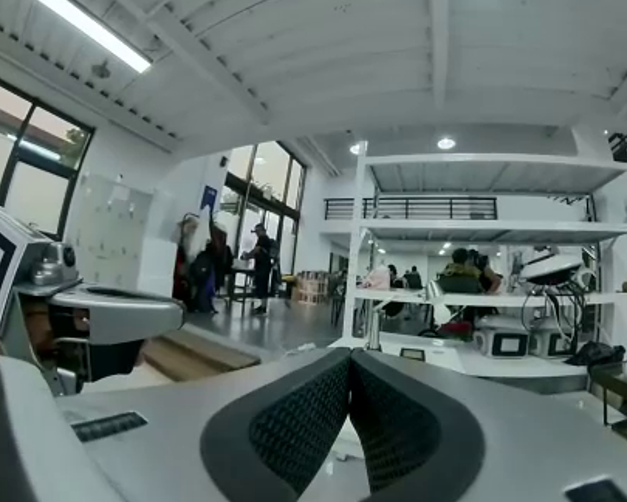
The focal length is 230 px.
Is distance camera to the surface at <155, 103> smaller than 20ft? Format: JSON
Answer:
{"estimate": true}
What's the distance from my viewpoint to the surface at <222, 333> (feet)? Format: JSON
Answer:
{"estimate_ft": 9.2}
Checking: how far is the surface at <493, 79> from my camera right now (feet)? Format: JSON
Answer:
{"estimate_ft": 4.4}
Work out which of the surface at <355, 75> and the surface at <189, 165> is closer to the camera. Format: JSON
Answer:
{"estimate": "surface at <355, 75>"}
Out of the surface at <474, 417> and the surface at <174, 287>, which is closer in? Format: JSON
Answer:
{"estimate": "surface at <474, 417>"}
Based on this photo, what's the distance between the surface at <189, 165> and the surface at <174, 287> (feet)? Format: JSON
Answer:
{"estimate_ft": 6.6}
